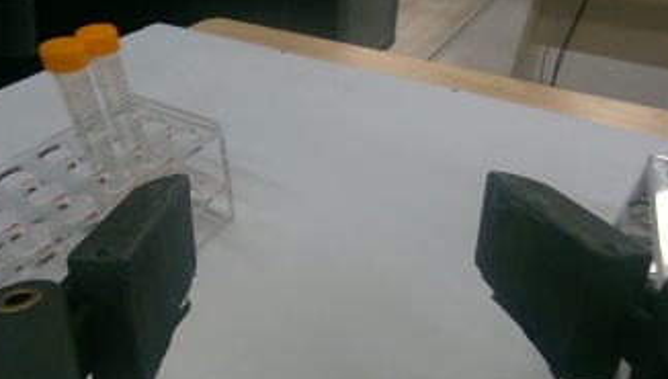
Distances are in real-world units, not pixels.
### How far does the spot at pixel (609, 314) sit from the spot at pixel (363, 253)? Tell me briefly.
Approximately 20.5 cm.

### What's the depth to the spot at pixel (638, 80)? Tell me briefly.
Approximately 202.5 cm.

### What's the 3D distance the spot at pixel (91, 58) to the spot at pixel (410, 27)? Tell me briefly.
Approximately 252.7 cm.

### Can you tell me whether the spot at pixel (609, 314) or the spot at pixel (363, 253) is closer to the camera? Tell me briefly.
Going with the spot at pixel (609, 314).

